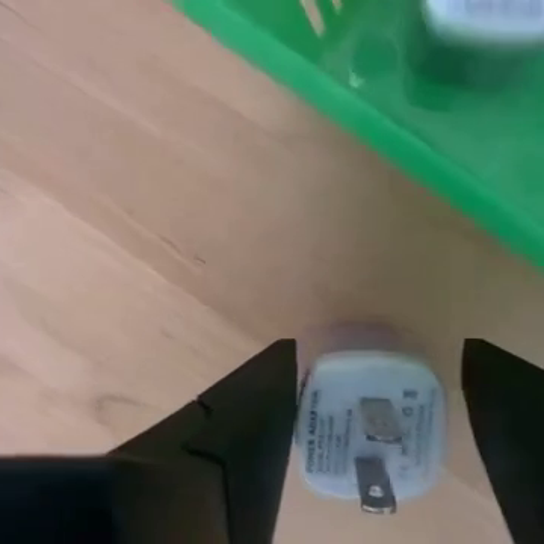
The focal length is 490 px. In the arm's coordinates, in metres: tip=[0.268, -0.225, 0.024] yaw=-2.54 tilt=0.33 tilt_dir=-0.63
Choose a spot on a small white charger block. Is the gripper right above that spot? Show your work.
Small white charger block: pixel (370, 425)
Spot straight below the gripper: (378, 357)
Gap right in the picture ≈ -0.002 m
Gap up in the picture ≈ -0.012 m
Picture right, in the arm's axes = (cos(yaw), sin(yaw)) = (cos(-2.54), sin(-2.54)) = (-0.824, -0.566)
Picture up, in the arm's axes = (-sin(yaw), cos(yaw)) = (0.566, -0.824)
Move = gap right × picture right + gap up × picture up = -0.002 × (-0.824, -0.566) + (-0.012) × (0.566, -0.824) = (-0.005, 0.011) m
Target = tip + move = (0.268, -0.225) + (-0.005, 0.011) = (0.263, -0.214) m
Length of the move = √((-0.005)² + 0.011²) = 0.012 m
Lined up (within 0.02 m)? 0.012 < 0.02, so yes
